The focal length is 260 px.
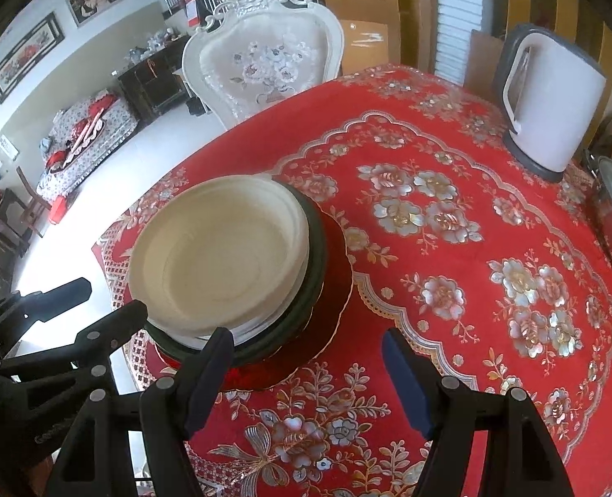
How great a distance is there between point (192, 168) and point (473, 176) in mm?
431

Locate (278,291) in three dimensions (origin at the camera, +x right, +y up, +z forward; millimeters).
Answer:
(-16, -26, 152)

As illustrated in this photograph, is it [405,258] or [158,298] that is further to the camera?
[405,258]

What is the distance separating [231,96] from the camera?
0.67m

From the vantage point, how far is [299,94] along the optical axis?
466 mm

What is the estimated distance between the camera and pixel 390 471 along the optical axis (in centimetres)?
14.6

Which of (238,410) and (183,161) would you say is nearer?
(238,410)

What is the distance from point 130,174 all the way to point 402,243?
2414 mm

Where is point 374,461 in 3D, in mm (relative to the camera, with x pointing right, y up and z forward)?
(58, -177, 154)

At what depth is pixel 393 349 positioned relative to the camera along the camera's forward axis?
0.330 feet

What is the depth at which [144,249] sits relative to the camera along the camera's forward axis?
0.18 m

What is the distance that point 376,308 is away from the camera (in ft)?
0.74

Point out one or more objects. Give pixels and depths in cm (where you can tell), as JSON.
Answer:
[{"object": "red floral tablecloth", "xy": [435, 273], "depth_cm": 23.2}, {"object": "white plate", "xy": [254, 322], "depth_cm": 14.8}, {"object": "red plate", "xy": [335, 282], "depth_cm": 18.8}, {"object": "white electric kettle", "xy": [555, 99]}, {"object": "white upholstered chair", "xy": [265, 66], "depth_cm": 62.2}, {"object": "dark green dish", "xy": [317, 253], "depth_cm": 17.9}]

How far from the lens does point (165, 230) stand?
0.663 feet

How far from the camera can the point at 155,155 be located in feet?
6.26

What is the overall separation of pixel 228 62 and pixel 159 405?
0.81m

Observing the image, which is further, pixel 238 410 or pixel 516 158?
pixel 516 158

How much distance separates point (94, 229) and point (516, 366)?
2.44 meters
